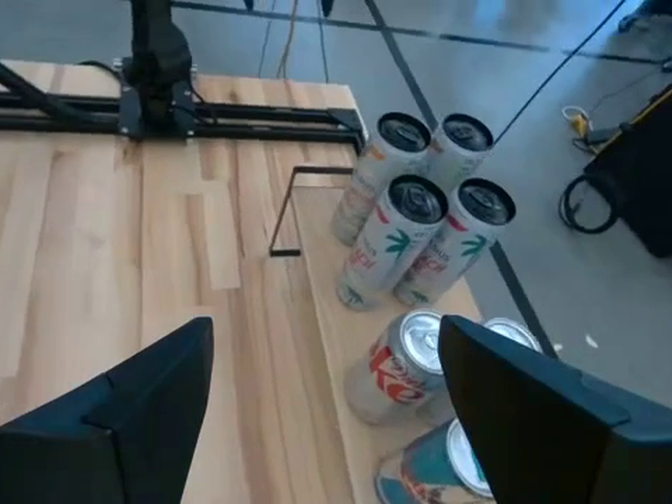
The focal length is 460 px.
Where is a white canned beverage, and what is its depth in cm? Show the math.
Pixel: (462, 142)
Edges: (433, 136), (478, 167)
Size in the image = sqrt((478 - 433)^2 + (167 - 136)^2) = 55 px
Actual size: about 5.5 cm
Distance = focal length * actual size / size in the image = 460 * 5.5 / 55 = 46.0 cm
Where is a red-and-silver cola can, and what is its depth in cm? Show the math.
Pixel: (394, 377)
Edges: (375, 342), (429, 395)
Size in the image = sqrt((429 - 375)^2 + (395 - 342)^2) = 76 px
Actual size: about 5.7 cm
Distance = focal length * actual size / size in the image = 460 * 5.7 / 76 = 34.5 cm
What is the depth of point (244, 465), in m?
0.521
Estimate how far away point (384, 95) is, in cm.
248.5
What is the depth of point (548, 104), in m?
2.819
